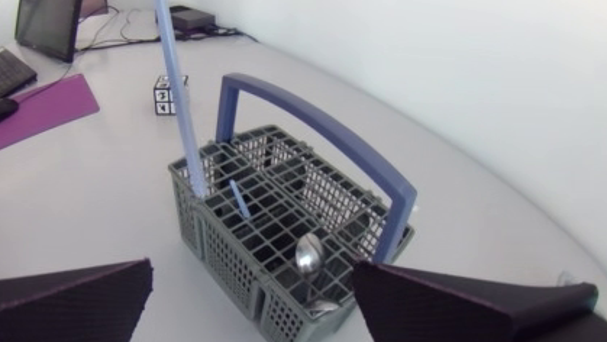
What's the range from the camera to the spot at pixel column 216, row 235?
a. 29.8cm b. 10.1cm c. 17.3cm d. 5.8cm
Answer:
a.
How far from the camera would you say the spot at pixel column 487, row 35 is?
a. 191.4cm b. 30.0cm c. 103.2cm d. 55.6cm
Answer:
d.
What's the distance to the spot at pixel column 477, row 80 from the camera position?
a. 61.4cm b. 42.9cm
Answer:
a.
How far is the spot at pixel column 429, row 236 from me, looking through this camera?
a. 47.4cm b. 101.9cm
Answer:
a.
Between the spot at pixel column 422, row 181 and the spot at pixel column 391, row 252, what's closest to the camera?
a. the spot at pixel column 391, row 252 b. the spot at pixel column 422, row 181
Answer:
a.
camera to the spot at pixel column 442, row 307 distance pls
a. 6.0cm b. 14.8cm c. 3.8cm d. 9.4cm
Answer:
a.
